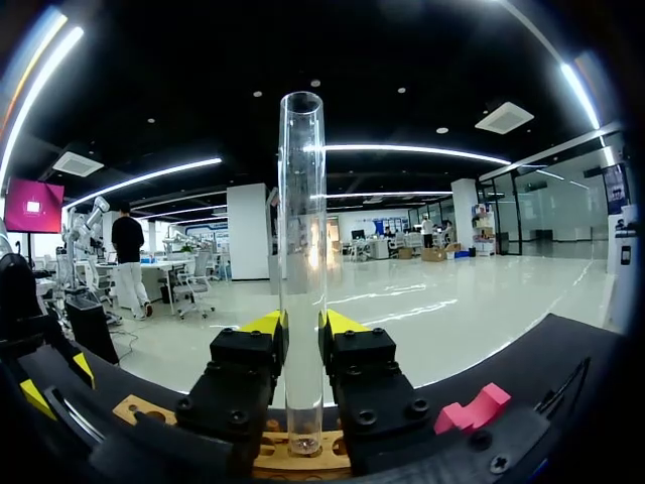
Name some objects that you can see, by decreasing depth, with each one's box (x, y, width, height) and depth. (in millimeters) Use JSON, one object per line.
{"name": "cardboard box", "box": [398, 248, 15, 11], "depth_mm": 5623}
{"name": "white desk", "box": [369, 238, 20, 22], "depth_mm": 5542}
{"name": "white office chair", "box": [388, 233, 17, 25], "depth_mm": 5525}
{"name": "white office chair", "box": [350, 239, 20, 23], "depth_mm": 5499}
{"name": "white office chair", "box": [405, 232, 18, 21], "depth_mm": 5494}
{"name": "cardboard box", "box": [421, 248, 25, 14], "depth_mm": 5227}
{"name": "white desk", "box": [77, 259, 117, 56], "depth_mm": 2951}
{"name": "white office chair", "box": [173, 251, 38, 69], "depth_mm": 2738}

